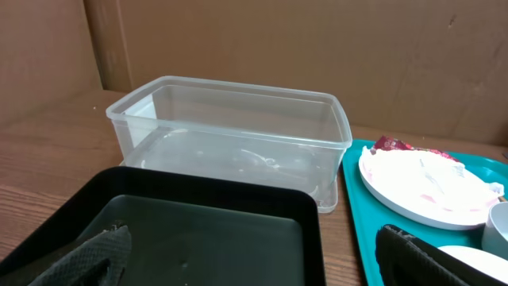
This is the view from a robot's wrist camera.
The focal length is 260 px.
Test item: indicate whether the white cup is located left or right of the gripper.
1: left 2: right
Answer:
2
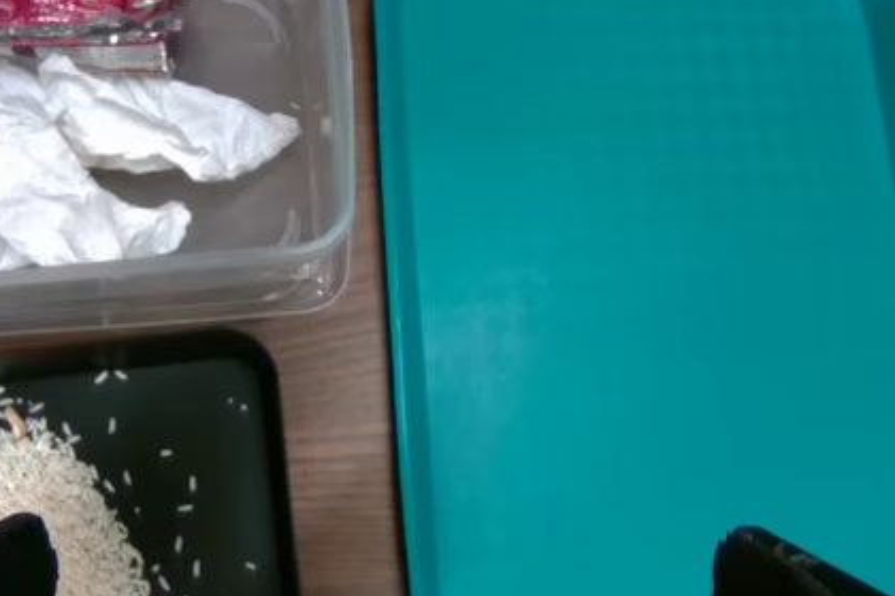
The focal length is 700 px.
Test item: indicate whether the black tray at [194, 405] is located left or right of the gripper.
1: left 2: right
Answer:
1
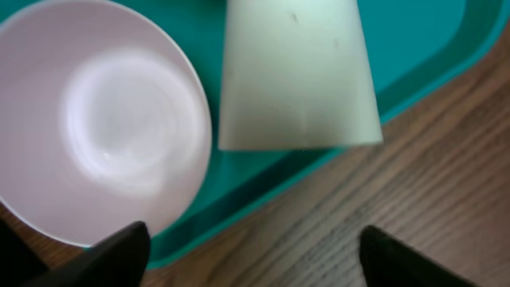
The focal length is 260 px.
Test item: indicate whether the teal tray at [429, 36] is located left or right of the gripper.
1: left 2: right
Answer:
2
